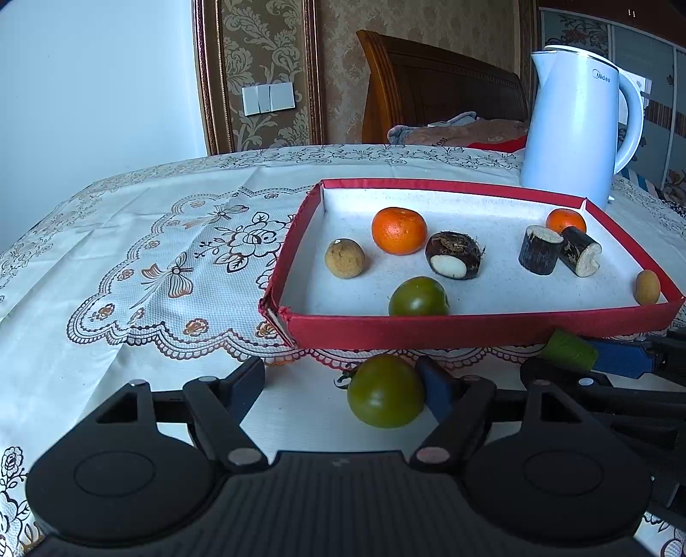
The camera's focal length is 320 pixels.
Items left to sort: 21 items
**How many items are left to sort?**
21 items

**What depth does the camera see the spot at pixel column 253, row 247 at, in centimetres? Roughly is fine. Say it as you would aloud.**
Twenty-eight centimetres.

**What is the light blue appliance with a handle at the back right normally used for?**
Boiling water

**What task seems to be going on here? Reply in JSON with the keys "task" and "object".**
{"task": "picking up or placing a small item with a gripper, near a shallow box of produce", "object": "round green fruit that looks like a tomato"}

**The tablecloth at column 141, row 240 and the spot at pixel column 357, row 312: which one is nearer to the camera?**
The spot at pixel column 357, row 312.

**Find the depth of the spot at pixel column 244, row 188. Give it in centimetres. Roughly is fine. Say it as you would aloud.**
Forty centimetres.

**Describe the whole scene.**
A black gripper is at a round green fruit on a table covered with a white, floral-patterned cloth. Behind it is a shallow red-edged box holding assorted produce, including small orange fruits and dark-skinned cut pieces. A light blue jug-shaped appliance stands at the back right, with a wooden headboard and patterned wallpaper beyond.

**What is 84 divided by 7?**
12

